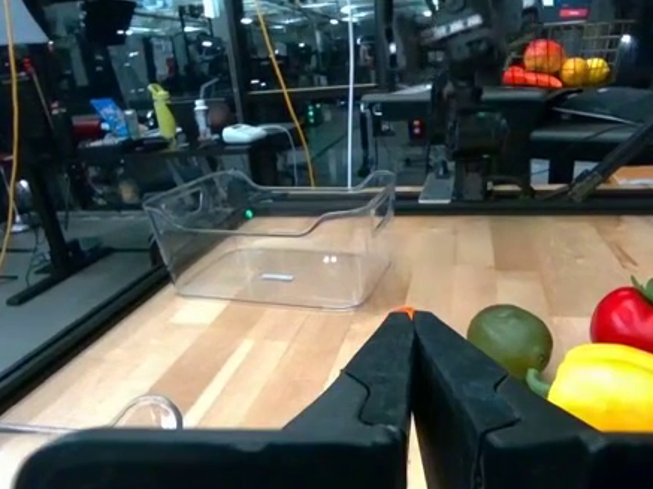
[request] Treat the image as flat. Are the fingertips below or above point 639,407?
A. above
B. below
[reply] A. above
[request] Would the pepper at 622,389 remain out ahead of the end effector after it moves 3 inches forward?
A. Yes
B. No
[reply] A. Yes
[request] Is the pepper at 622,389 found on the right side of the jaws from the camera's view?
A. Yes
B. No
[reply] A. Yes
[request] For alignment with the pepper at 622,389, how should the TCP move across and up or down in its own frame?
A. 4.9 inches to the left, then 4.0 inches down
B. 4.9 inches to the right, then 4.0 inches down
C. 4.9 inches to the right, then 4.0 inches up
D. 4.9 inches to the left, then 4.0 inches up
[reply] B. 4.9 inches to the right, then 4.0 inches down
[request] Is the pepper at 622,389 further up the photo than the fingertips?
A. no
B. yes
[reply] A. no
